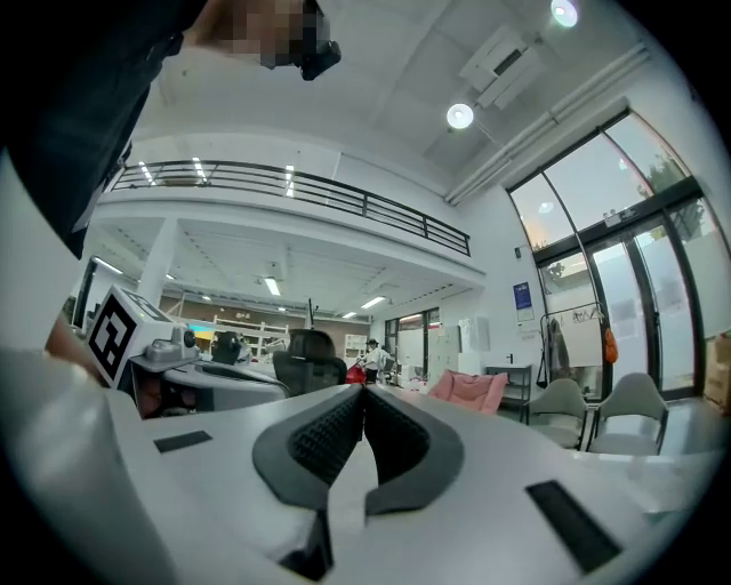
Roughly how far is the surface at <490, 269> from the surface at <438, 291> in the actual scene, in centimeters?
148.4 cm
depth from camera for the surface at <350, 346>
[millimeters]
6417 mm
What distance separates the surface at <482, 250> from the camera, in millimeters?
3208 mm
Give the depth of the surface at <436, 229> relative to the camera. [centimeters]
317.8 cm
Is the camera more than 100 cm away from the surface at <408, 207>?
yes
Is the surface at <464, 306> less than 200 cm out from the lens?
no
